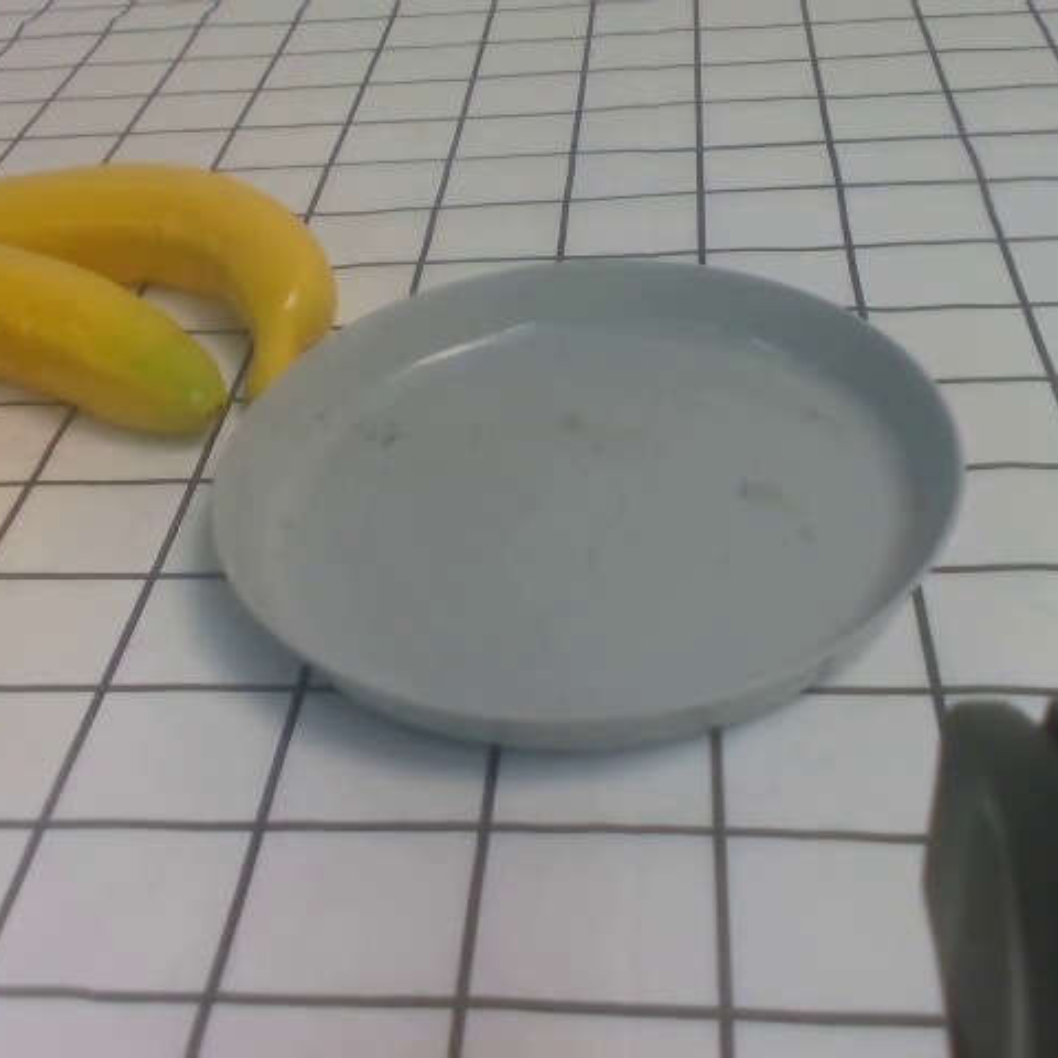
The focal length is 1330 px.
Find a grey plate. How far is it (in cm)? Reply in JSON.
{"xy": [567, 505], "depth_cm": 35.3}
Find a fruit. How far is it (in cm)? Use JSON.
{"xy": [175, 225], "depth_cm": 42.8}
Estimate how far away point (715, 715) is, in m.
0.285
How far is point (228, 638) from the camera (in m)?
0.329
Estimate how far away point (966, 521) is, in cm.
33.8
